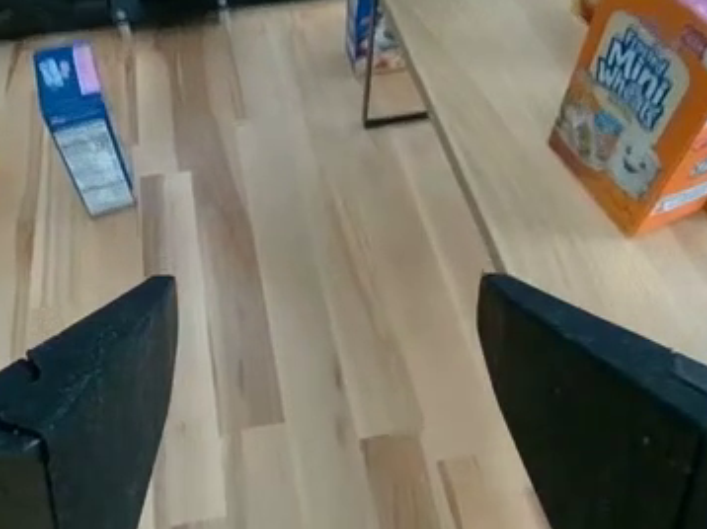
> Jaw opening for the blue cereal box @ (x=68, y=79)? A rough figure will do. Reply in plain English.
My estimate is 4 centimeters.
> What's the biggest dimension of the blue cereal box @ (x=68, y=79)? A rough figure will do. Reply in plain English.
Around 13 centimeters long.
